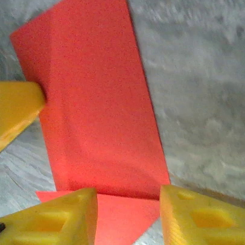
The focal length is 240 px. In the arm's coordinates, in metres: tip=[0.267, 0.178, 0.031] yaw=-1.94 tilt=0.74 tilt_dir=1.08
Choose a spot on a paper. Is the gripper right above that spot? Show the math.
Paper: pixel (95, 84)
Going straight down, the gripper lands at: (155, 176)
Gap right in the picture ≈ -0.034 m
Gap up in the picture ≈ 0.037 m
Picture right, in the arm's axes = (cos(yaw), sin(yaw)) = (cos(-1.94), sin(-1.94)) = (-0.361, -0.933)
Picture up, in the arm's axes = (-sin(yaw), cos(yaw)) = (0.933, -0.361)
Move = gap right × picture right + gap up × picture up = -0.034 × (-0.361, -0.933) + 0.037 × (0.933, -0.361) = (0.047, 0.018) m
Goal = tip + move = (0.267, 0.178) + (0.047, 0.018) = (0.314, 0.196) m
Length of the move = √(0.047² + 0.018²) = 0.050 m
Lined up (within 0.02 m)? 0.050 ≥ 0.02, so no
